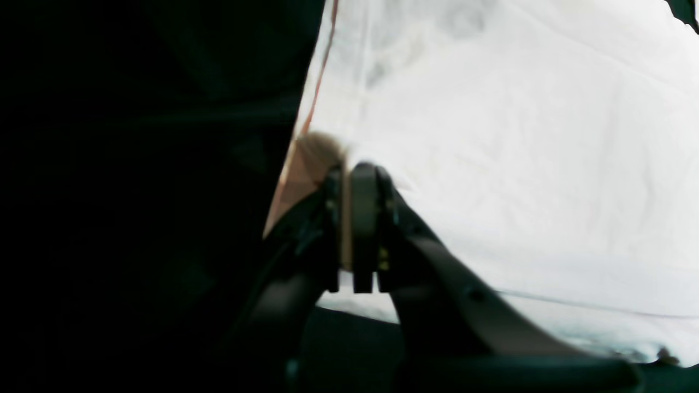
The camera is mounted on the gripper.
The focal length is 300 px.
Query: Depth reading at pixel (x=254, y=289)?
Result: Roughly 6.5 cm.
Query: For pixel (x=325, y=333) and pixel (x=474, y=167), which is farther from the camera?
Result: Pixel (x=474, y=167) is the farther one.
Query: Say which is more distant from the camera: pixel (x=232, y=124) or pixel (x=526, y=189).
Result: Pixel (x=526, y=189) is deeper.
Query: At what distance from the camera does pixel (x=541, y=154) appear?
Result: It's 22.2 cm away.
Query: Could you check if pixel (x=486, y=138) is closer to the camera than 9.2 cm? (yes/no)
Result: no
